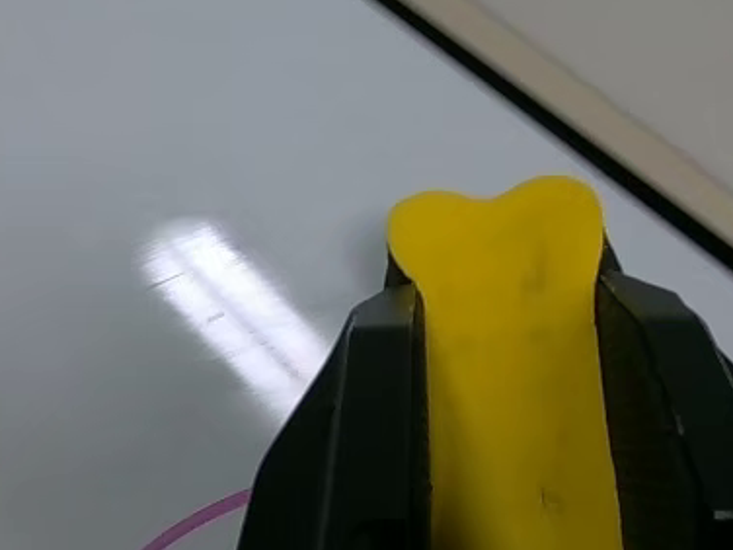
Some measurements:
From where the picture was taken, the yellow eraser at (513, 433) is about 9.2 centimeters away.
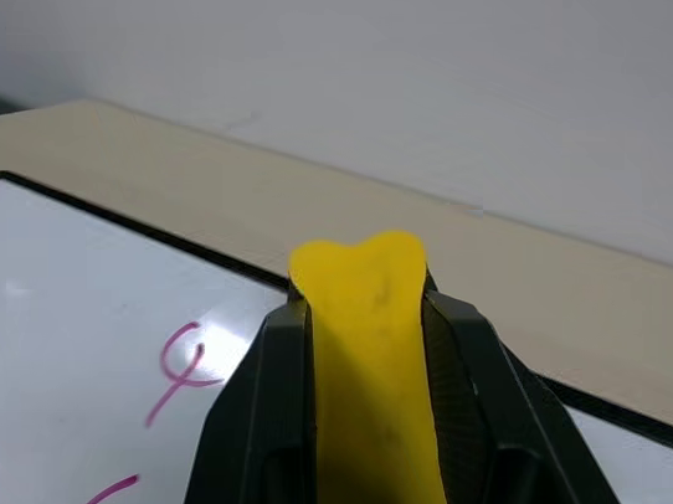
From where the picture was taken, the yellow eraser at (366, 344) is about 9.4 centimeters away.
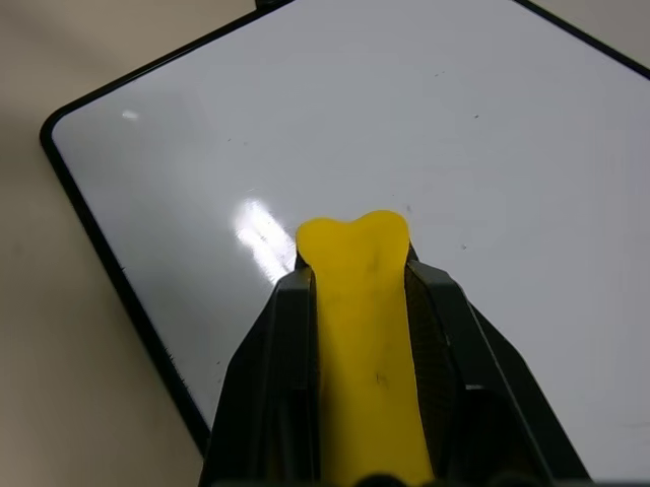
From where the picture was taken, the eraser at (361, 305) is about 9.5 centimeters away.
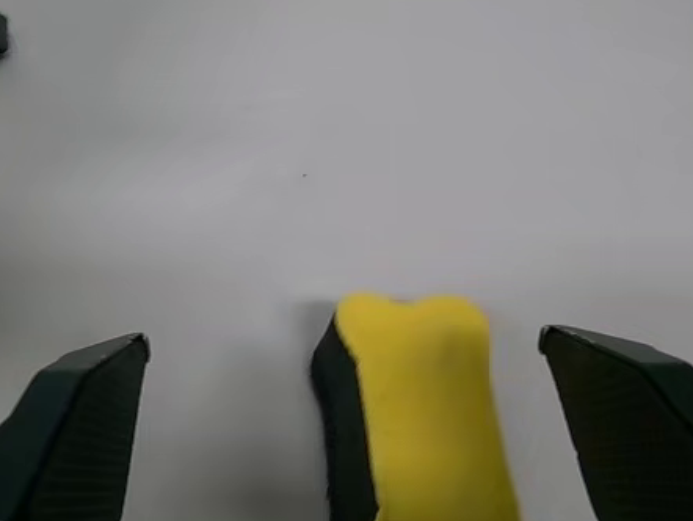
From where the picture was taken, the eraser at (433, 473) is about 10.8 centimeters away.
